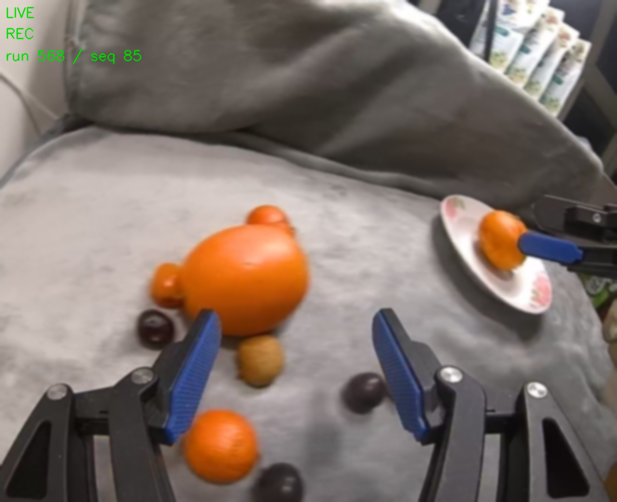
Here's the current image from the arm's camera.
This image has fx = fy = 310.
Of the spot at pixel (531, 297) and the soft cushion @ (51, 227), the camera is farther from the spot at pixel (531, 297).
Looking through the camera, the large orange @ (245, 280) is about 0.156m away.
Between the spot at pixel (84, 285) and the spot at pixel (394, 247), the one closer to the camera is the spot at pixel (84, 285).
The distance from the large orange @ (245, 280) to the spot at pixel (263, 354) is 0.043m.
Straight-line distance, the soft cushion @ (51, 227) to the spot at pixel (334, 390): 0.233m.
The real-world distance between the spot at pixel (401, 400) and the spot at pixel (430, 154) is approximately 0.344m.
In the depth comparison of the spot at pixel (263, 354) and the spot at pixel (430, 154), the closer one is the spot at pixel (263, 354).
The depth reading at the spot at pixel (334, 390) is 0.177m.
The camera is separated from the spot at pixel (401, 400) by 0.081m.
